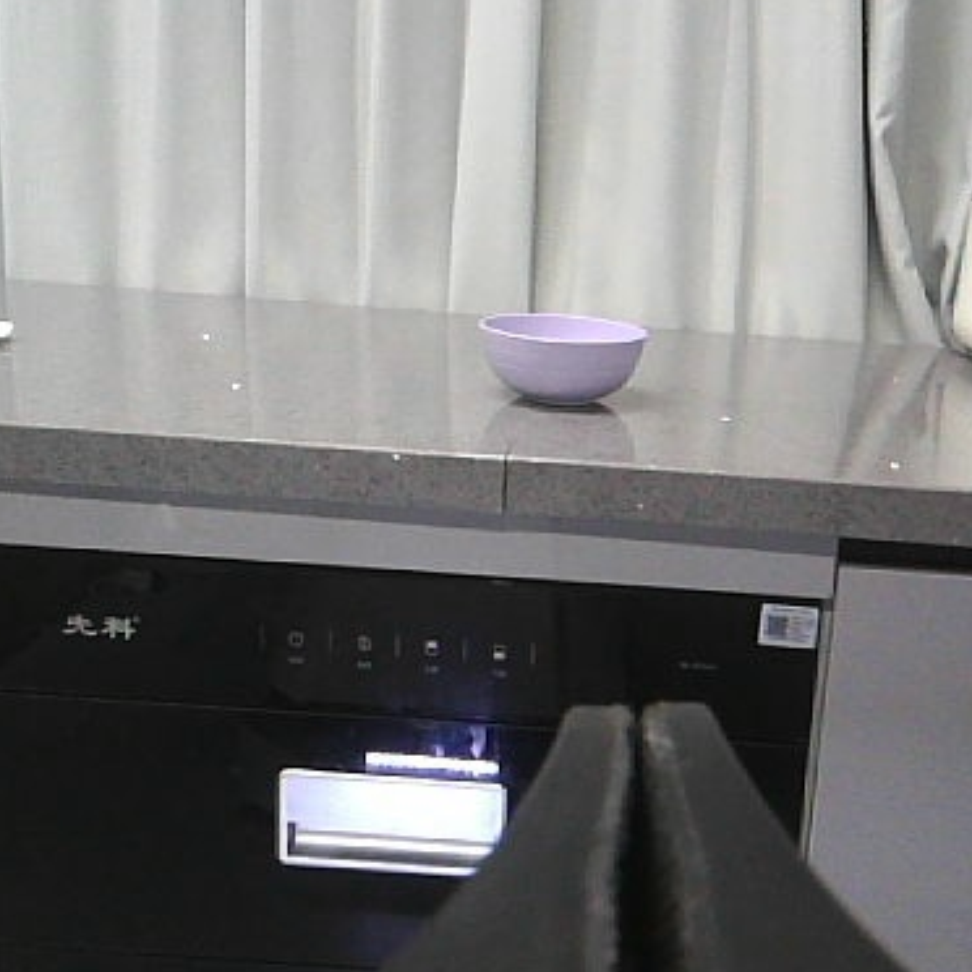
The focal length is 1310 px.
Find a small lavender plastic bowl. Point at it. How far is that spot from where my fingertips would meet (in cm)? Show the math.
Where the fingertips would meet: pixel (644, 802), depth ≈ 12.0 cm
Small lavender plastic bowl: pixel (557, 359), depth ≈ 98.3 cm
Forward = object depth - fingertip depth = 98.3 - 12.0 = 86.3 cm
Right of the fingertips ≈ -6.5 cm
Down from the fingertips ≈ -11.8 cm
Distance = sqrt(forward^2 + right^2 + down^2) = sqrt(86.3^2 + (-6.5)^2 + (-11.8)^2) = 87.3 cm
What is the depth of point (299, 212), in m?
1.48
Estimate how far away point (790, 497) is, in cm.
86.4
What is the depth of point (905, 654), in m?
0.90
